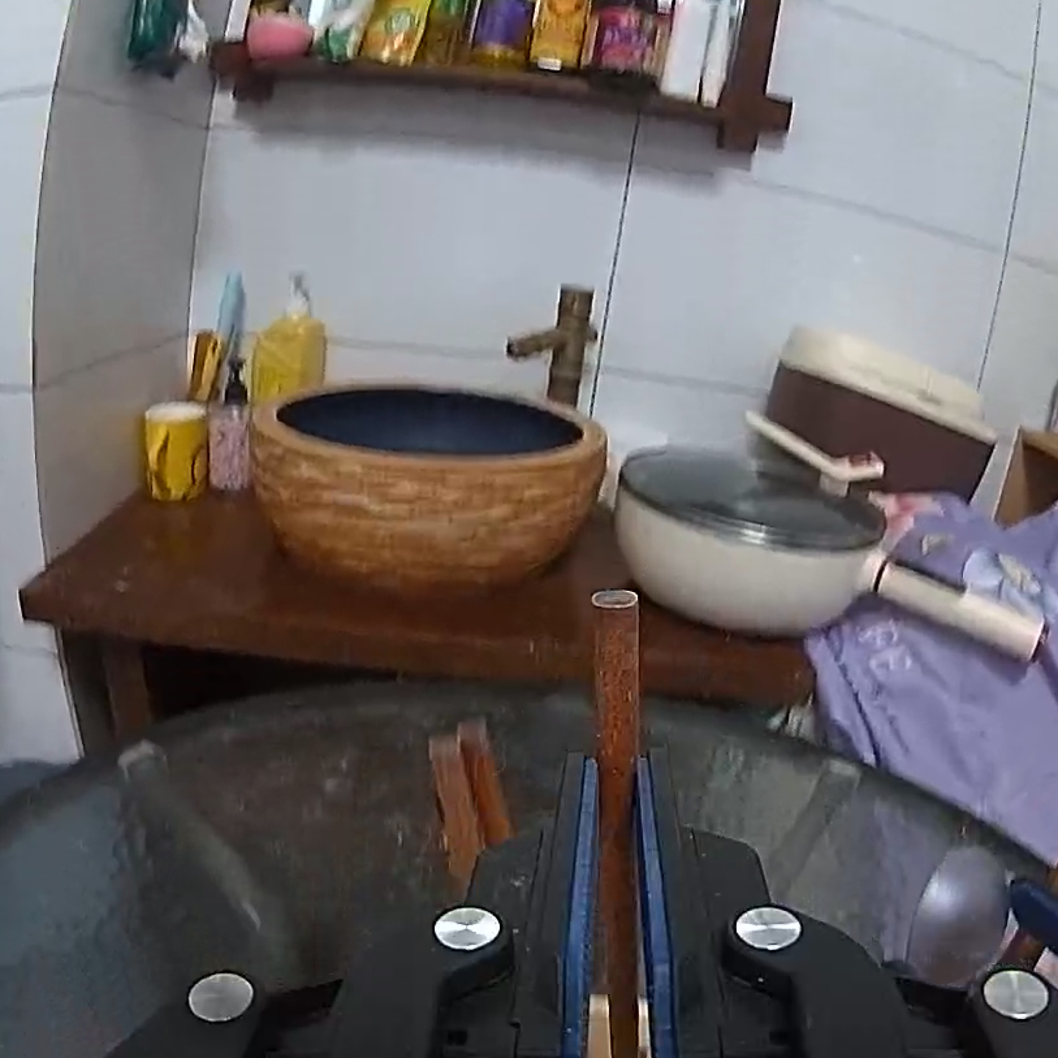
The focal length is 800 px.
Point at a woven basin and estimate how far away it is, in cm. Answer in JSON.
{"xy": [394, 488], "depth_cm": 66.5}
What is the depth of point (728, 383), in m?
1.107
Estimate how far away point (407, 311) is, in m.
1.013
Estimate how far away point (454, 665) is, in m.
0.686
